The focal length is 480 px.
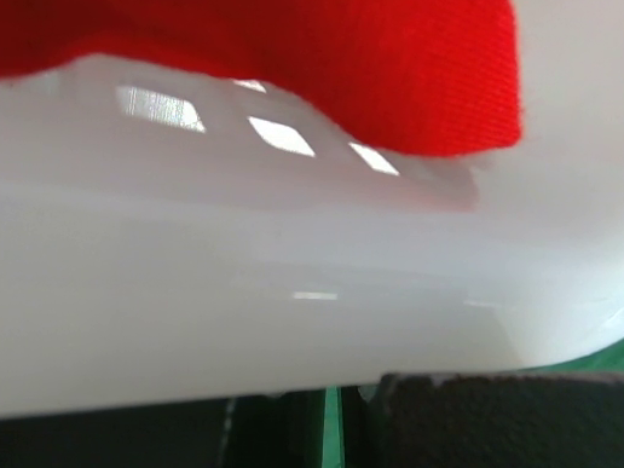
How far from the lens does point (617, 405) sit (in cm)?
3.0

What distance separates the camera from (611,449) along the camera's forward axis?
1.14 inches

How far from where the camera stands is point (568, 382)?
1.27 inches

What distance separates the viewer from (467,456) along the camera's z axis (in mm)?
29

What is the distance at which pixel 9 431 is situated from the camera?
0.032 m

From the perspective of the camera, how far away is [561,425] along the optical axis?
0.030 metres

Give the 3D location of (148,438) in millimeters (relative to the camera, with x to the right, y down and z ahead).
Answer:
(-11, 14, 31)

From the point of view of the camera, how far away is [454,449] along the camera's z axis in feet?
0.098

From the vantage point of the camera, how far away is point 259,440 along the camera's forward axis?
51 mm

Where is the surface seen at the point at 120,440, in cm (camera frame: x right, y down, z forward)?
(-1.3, 1.4, 3.1)

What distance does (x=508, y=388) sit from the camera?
1.29 inches
